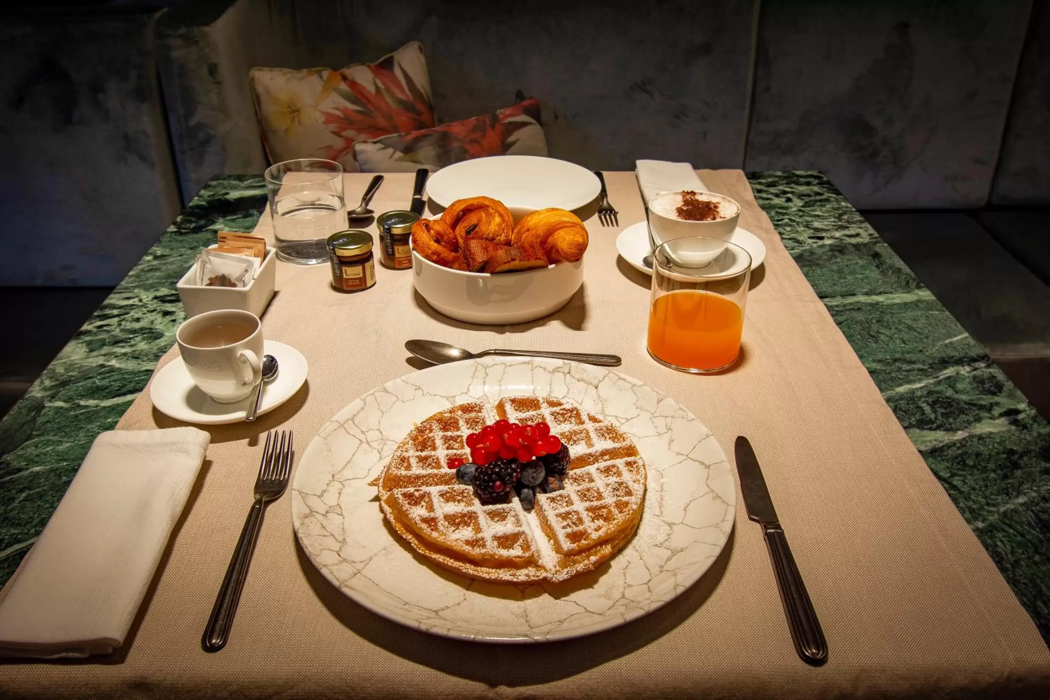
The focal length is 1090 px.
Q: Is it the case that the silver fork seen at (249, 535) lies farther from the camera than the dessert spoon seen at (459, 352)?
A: No
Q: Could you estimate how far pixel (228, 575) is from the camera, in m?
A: Around 0.728 metres.
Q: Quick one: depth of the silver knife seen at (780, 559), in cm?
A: That's 74.1 centimetres.
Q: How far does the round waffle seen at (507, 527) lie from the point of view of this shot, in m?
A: I'd say 0.739 metres.
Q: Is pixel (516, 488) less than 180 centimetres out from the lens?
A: Yes
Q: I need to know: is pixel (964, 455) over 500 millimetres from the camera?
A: Yes
